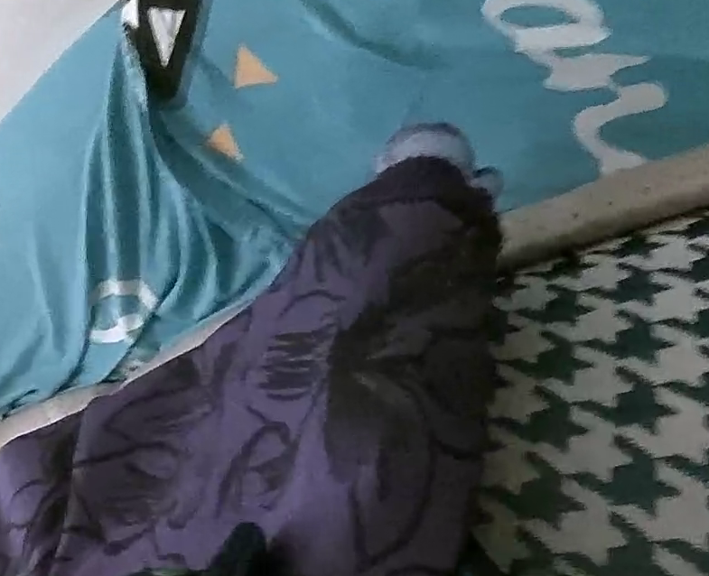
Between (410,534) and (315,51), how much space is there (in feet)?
0.657

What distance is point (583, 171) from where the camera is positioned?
244 millimetres

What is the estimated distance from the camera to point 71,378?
43.3 cm

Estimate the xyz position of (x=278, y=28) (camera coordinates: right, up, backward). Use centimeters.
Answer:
(-3.1, 10.9, -26.6)

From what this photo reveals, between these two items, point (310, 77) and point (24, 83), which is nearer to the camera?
point (310, 77)

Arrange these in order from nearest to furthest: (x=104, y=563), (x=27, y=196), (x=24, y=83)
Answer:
(x=104, y=563)
(x=27, y=196)
(x=24, y=83)

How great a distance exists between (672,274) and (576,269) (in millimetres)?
37

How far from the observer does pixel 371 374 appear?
15.7 centimetres

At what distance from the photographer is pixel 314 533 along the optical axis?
5.11 inches

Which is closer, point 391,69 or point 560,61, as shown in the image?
point 560,61

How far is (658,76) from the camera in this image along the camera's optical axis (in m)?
0.213

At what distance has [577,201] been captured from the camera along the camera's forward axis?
23.5 cm

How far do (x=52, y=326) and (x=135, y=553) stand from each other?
0.895 feet

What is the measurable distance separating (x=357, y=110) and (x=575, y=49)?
91 mm

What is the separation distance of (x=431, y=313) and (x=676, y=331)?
0.235 ft

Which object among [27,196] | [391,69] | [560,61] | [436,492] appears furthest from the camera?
[27,196]

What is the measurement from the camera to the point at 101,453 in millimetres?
236

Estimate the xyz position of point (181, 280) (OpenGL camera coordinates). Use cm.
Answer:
(-8.9, 0.5, -34.2)

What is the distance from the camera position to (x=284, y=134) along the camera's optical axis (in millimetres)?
286

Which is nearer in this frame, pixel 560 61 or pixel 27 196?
pixel 560 61

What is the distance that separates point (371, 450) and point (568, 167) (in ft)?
0.505

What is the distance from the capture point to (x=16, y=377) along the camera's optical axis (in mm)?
466

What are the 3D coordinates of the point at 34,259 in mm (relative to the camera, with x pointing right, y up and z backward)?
(-201, 23, -393)
